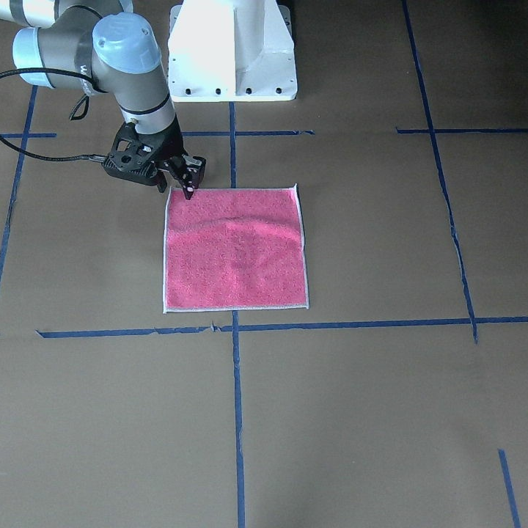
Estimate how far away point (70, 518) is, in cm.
71.2
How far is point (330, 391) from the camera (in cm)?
80.0
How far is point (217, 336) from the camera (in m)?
0.828
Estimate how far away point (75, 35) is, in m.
0.657
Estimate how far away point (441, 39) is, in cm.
112.7
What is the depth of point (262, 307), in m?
0.847
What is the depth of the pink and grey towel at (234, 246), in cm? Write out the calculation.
Endpoints: (164, 249), (304, 244)
True span ≈ 24.5 cm
Span in the image = √((304 - 164)² + (249 - 244)²) = 140 px
Focal length ≈ 510 px
Distance = focal length × true span / span in the image = 510 × 24.5 / 140 = 89.2 cm
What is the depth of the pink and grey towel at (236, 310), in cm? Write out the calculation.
Endpoints: (164, 313), (309, 307)
True span ≈ 24.2 cm
Span in the image = √((309 - 164)² + (313 - 307)²) = 145 px
Distance = focal length × true span / span in the image = 510 × 24.2 / 145 = 85.1 cm
